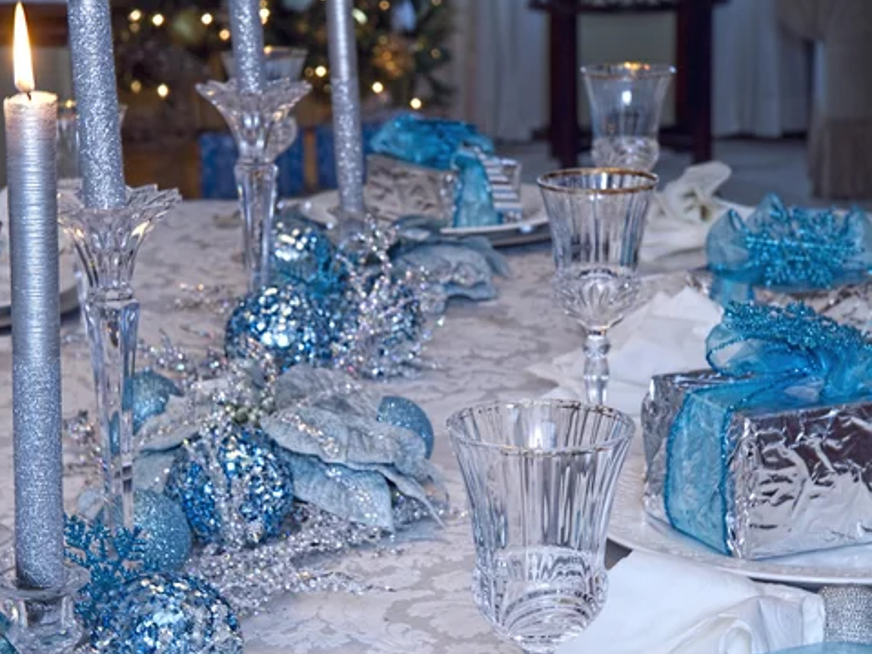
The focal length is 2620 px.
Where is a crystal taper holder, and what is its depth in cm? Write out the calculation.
Location: (111, 321)
Edge pixels: (115, 525), (130, 190)
Span in the image = √((130 - 115)² + (525 - 190)²) = 335 px
True span ≈ 17.6 cm
Distance = focal length × true span / span in the image = 2620 × 17.6 / 335 = 137.6 cm
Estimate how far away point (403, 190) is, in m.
2.228
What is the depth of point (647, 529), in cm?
143.8
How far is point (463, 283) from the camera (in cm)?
203.8
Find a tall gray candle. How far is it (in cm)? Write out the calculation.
Location: (37, 323)
Edge pixels: (20, 6), (42, 585)
Span in the image = √((42 - 20)² + (585 - 6)²) = 579 px
True span ≈ 26.0 cm
Distance = focal length × true span / span in the image = 2620 × 26.0 / 579 = 117.7 cm
